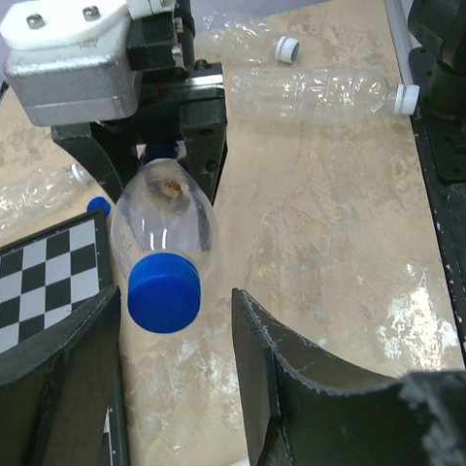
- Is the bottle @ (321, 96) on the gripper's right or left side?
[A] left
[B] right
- B
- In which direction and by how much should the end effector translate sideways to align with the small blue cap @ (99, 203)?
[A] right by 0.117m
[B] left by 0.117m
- B
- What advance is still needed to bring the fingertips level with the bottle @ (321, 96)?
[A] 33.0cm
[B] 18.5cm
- A
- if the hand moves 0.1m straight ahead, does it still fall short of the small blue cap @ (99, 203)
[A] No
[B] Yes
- B
